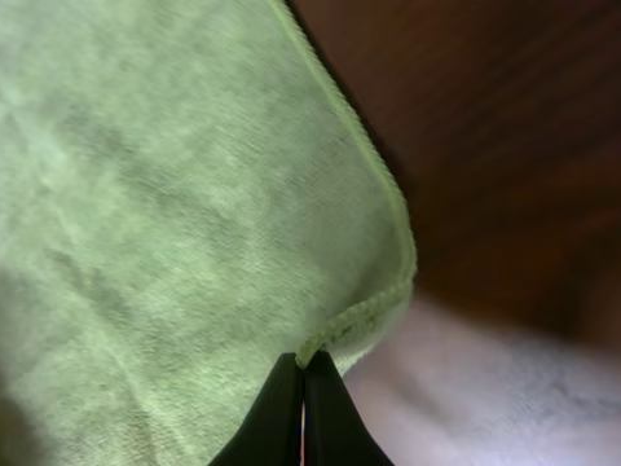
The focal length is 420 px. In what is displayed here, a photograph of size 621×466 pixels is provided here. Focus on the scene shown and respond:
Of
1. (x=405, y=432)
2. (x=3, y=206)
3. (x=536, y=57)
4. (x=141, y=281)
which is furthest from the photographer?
(x=3, y=206)

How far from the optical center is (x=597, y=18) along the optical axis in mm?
105

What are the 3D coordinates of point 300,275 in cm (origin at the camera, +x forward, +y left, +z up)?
(14.7, 0.3, -1.5)

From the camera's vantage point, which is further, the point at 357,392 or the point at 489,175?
the point at 357,392

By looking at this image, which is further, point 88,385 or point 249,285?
point 88,385

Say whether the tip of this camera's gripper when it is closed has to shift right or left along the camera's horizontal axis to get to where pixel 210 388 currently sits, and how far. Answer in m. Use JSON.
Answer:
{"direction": "left", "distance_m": 0.038}

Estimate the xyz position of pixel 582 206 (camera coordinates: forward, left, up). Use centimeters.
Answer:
(10.9, -7.0, 0.7)

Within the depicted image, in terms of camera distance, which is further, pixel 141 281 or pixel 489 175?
pixel 141 281

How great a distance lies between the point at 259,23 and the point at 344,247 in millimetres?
86

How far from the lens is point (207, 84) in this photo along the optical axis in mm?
161

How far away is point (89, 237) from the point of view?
0.653 feet

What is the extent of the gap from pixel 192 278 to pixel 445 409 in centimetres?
10.5

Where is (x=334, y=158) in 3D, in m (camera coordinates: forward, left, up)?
(0.139, -0.008, 0.025)

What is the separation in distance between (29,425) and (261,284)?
188 mm

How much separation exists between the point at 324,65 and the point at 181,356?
128 millimetres

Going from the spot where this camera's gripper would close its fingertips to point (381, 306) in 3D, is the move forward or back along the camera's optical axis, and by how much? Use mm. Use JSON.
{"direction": "forward", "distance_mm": 33}

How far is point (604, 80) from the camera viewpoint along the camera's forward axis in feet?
0.344

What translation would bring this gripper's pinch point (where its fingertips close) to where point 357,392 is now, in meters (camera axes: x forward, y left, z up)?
(0.045, -0.018, -0.019)

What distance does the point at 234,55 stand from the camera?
0.155 m

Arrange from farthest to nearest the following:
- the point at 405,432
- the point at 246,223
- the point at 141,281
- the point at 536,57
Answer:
the point at 141,281
the point at 246,223
the point at 405,432
the point at 536,57

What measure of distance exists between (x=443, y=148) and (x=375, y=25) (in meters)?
0.045

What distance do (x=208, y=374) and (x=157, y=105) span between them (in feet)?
0.372

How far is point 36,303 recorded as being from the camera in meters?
0.224

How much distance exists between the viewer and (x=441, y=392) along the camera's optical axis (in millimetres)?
128

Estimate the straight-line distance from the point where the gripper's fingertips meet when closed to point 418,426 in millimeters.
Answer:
57

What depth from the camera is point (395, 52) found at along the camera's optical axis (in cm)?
12.8

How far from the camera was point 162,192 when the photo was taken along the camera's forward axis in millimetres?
176
